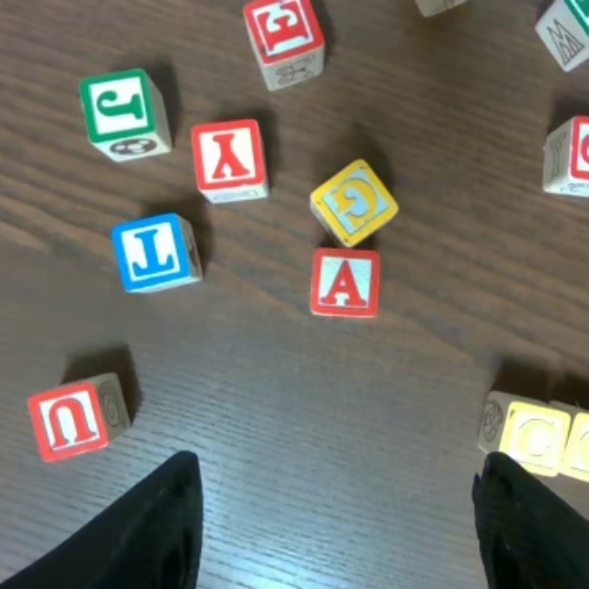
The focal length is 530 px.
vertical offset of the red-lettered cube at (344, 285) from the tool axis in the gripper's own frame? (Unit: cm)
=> 3 centimeters down.
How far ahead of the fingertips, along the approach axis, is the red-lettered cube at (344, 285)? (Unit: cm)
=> Approx. 15 centimeters.
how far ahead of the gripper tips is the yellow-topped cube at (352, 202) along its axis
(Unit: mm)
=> Approx. 164 millimeters.
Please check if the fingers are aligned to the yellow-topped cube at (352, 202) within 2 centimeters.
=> Yes.
